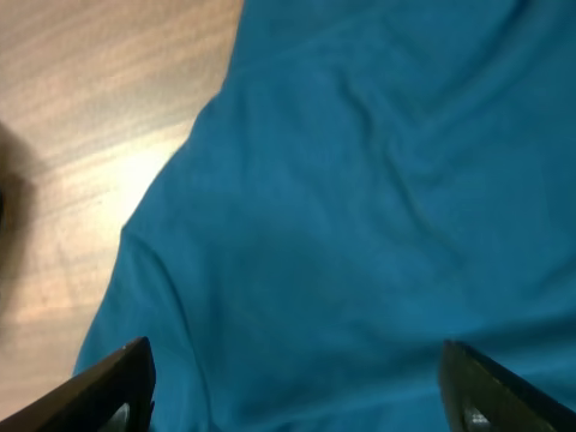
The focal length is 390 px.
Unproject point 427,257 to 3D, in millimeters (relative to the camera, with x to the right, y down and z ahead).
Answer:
(104, 31, 284)

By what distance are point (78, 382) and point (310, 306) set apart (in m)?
0.26

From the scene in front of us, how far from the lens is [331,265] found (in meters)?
0.31

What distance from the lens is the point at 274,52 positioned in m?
0.32

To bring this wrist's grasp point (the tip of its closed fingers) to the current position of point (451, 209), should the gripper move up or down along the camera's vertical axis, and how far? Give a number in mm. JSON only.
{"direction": "up", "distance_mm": 39}

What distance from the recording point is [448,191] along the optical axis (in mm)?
276

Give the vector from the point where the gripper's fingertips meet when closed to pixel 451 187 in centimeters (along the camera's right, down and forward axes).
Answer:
(11.4, -5.5, 18.1)

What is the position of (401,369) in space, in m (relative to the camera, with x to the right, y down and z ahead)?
(0.087, 0.117, 0.294)

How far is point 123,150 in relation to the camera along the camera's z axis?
375 millimetres

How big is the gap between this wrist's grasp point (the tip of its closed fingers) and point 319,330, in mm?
229

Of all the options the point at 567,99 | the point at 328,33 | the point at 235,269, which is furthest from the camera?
the point at 235,269

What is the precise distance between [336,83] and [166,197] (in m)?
0.18

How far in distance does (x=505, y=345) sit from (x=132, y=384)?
10.58 inches

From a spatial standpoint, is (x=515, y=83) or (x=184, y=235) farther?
(x=184, y=235)

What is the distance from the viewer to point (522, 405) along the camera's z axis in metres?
0.06

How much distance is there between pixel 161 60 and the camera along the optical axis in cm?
35.5

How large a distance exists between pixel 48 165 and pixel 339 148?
11.99 inches

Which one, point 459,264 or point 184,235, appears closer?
point 459,264

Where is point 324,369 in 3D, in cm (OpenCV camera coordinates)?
(3.0, 12.4, 31.5)

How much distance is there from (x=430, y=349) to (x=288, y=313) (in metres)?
0.11

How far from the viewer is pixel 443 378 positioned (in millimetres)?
93

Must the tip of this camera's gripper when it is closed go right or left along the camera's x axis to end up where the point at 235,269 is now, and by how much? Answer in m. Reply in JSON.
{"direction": "left", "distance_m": 0.049}

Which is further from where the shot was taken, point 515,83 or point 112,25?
point 112,25

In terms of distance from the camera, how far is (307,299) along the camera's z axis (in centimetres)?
31.7

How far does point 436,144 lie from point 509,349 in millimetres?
155

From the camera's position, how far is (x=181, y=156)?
352 mm

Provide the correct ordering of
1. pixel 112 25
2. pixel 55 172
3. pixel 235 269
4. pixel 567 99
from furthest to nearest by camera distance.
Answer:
pixel 55 172 > pixel 112 25 > pixel 235 269 > pixel 567 99
